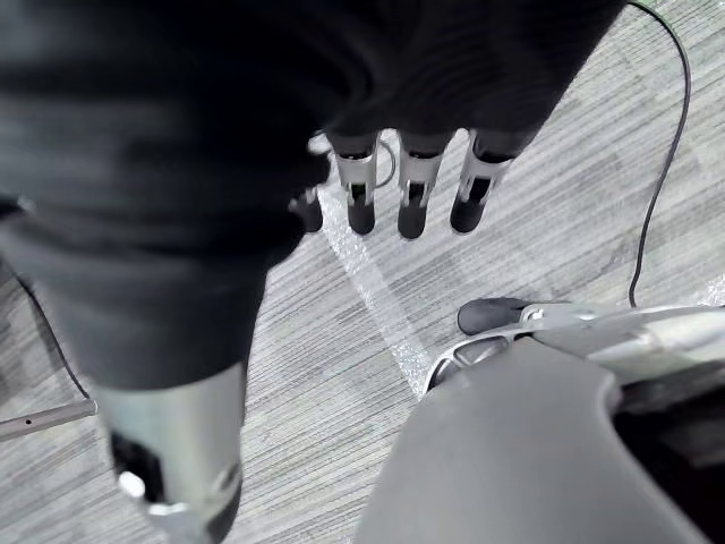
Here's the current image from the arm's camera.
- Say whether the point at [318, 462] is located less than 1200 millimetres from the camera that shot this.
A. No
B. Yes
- B.
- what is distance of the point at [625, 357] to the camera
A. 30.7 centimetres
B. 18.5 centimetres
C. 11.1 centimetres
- C.
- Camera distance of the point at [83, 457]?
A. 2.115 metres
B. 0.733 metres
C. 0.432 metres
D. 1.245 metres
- B.
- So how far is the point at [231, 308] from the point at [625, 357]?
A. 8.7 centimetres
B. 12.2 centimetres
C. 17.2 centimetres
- B.
